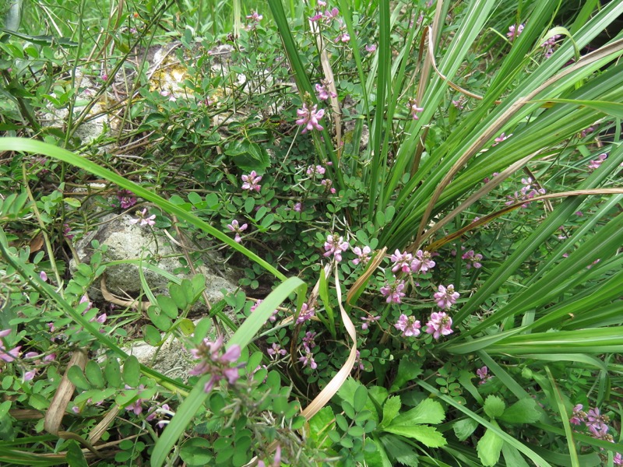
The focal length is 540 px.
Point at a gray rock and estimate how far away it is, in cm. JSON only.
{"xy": [146, 251], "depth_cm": 48.9}
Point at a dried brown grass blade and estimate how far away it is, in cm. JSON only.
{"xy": [343, 369], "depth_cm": 38.7}
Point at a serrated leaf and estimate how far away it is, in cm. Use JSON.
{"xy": [419, 434], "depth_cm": 41.4}
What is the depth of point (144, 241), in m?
0.491
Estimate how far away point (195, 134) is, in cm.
47.4
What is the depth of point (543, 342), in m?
0.406
